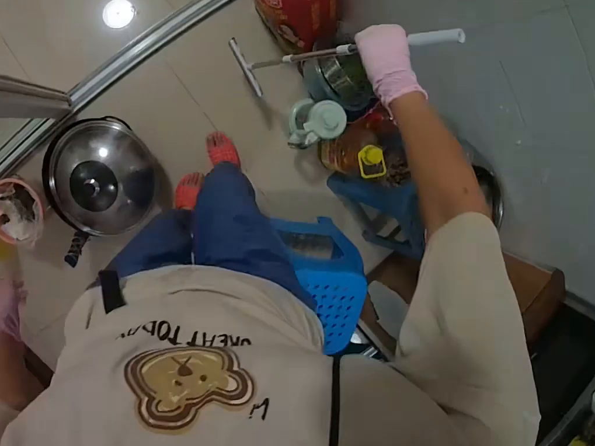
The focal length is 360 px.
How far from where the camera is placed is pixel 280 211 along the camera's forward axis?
144.8 cm

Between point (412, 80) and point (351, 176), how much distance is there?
0.885m

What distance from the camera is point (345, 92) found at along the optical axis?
1.054m

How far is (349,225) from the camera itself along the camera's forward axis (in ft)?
4.829

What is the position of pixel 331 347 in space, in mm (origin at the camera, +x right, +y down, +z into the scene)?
(114, 371, 1033)

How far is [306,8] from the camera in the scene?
0.897 metres

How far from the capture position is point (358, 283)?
3.446 ft

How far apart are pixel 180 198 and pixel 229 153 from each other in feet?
0.776

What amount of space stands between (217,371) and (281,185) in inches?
46.13

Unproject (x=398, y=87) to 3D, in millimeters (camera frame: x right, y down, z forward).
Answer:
(146, -177, 456)

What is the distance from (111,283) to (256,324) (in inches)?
7.25

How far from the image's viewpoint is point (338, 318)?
1.013 m

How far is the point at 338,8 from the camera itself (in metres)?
0.980

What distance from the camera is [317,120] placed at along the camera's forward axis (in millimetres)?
1024

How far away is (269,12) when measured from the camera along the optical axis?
94.4cm

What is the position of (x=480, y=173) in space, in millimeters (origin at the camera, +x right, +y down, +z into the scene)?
(549, -124, 958)
